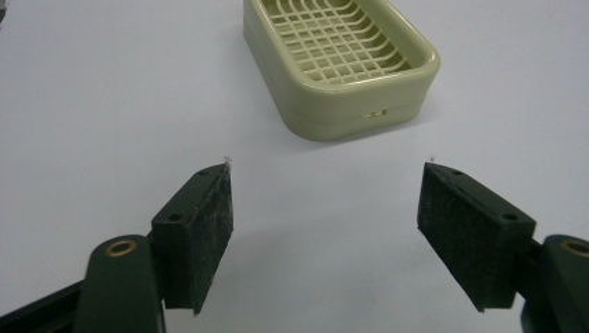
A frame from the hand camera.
<question>Estimate the camera's range to the soap dish at pixel column 341, row 63. Roughly is fine. Say it as you would aloud.</question>
<answer>One hundred eighty millimetres.</answer>
<question>Estimate the camera's range to the spot at column 493, row 292. Roughly is fine. Say it as you would aloud.</question>
<answer>Seventy-one millimetres.</answer>
<question>Estimate the camera's range to the spot at column 396, row 142. Roughly is fine. Say it as you would aloud.</question>
<answer>One hundred sixty-six millimetres.</answer>
<question>Estimate the camera's range to the spot at column 322, row 46. Roughly is fine. Say it as you would aloud.</question>
<answer>One hundred eighty-two millimetres.</answer>
